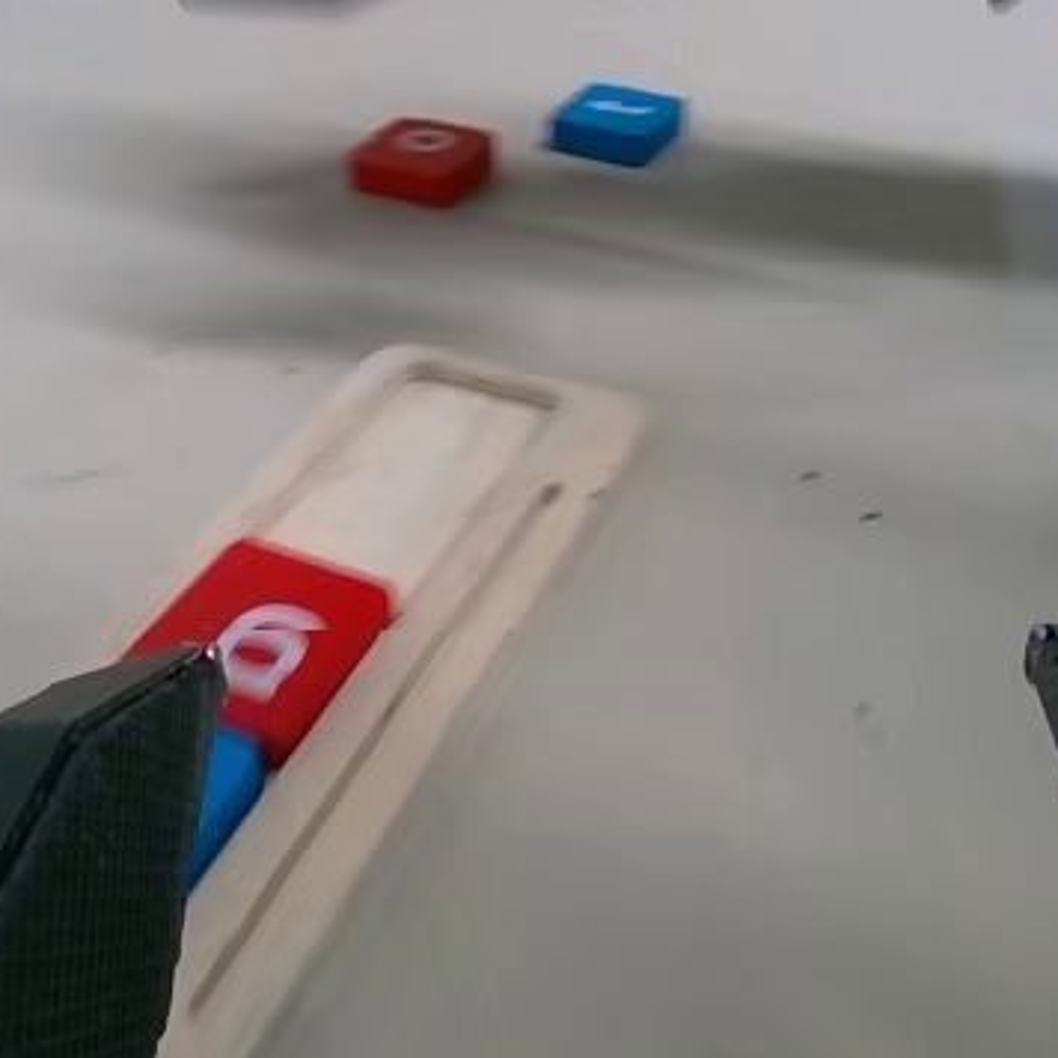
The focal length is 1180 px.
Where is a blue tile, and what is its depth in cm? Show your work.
Position in the image: (616, 120)
Opposite edges: (553, 116), (680, 135)
Apparent size = √((680 − 553)² + (135 − 116)²) = 128 px
Actual size ≈ 3.6 cm
Depth = focal length × actual size / apparent size = 1180 × 3.6 / 128 = 33.2 cm
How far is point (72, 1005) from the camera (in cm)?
7.0
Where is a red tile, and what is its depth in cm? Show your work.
Position in the image: (423, 156)
Opposite edges: (354, 148), (488, 174)
Apparent size = √((488 − 354)² + (174 − 148)²) = 136 px
Actual size ≈ 3.6 cm
Depth = focal length × actual size / apparent size = 1180 × 3.6 / 136 = 31.2 cm
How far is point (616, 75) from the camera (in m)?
0.37
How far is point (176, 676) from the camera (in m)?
0.10
